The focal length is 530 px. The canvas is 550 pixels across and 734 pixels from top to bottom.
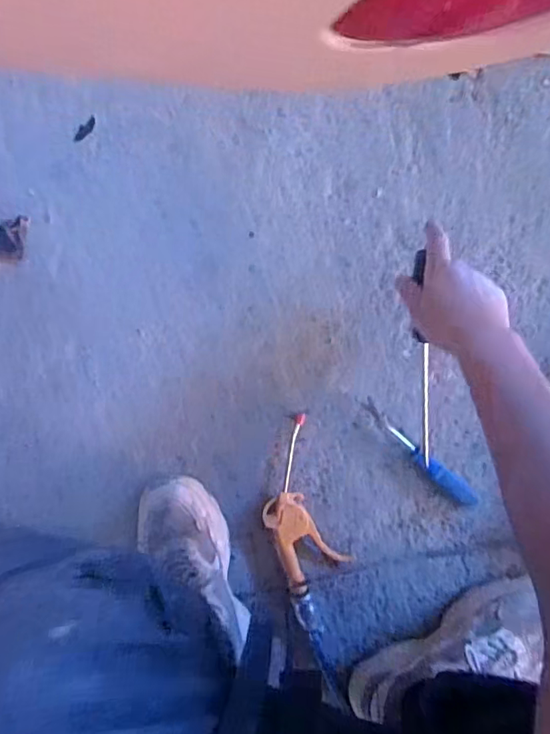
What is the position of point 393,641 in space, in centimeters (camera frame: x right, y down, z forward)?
(15.5, 35.8, 68.6)

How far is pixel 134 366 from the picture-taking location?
66.4 cm

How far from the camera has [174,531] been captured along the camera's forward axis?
24.40 inches

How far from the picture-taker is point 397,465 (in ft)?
2.147

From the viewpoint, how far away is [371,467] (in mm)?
659

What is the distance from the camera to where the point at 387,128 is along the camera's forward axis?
618mm

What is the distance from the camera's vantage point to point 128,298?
2.154 feet

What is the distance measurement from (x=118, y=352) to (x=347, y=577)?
16.16 inches

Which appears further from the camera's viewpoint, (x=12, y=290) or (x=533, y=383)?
(x=12, y=290)

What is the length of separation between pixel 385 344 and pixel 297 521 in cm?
24.4

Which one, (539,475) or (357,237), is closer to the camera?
(539,475)

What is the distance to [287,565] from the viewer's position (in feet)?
2.139

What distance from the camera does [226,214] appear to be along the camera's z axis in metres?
0.631

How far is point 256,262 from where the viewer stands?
636 mm

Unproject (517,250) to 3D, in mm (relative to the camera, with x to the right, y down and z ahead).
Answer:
(292, -140, 632)

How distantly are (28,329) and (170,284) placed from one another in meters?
0.192

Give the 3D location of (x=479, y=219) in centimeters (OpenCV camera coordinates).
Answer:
(24.4, -17.6, 62.8)

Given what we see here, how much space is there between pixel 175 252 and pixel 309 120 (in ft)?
0.735

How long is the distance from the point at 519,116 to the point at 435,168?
0.110 metres

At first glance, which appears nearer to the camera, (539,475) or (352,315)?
(539,475)

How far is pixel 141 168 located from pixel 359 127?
265 mm
